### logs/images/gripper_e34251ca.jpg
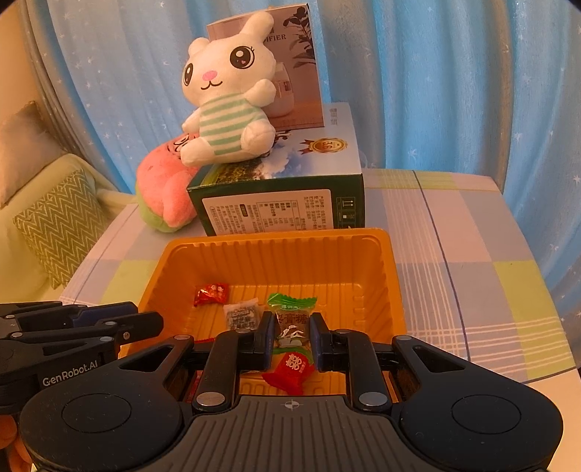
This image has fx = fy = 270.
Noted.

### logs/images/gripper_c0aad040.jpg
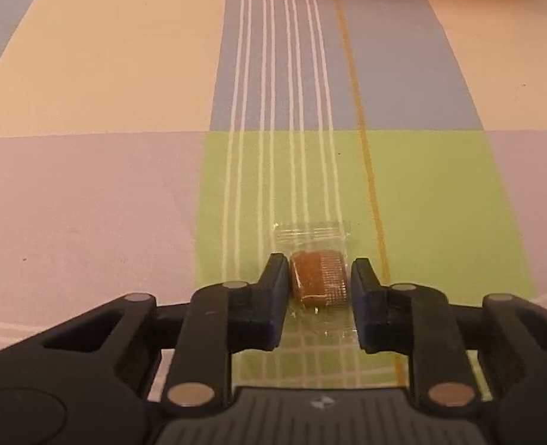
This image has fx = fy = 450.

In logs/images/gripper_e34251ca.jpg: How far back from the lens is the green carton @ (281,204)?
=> 31.1 centimetres
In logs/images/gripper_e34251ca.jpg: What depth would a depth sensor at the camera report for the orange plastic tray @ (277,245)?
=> 31.6 centimetres
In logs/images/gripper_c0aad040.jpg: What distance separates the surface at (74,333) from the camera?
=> 8.4 centimetres
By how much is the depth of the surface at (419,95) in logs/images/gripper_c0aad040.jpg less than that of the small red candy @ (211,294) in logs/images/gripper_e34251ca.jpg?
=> 9.7 centimetres
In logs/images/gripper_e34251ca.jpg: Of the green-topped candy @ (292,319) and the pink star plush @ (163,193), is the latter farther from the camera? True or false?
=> true
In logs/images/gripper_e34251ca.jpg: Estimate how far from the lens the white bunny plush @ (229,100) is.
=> 27.4 centimetres
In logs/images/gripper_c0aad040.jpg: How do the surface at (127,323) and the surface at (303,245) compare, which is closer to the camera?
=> the surface at (127,323)
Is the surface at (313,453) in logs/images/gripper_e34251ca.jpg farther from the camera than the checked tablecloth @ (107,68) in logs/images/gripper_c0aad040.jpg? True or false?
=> false
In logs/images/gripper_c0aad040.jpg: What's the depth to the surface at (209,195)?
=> 19.7 centimetres
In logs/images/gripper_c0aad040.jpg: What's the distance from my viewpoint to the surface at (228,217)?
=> 19.2 centimetres
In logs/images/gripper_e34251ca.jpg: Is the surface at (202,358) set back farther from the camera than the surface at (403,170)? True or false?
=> false
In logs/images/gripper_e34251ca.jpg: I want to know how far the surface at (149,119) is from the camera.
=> 81.7 centimetres
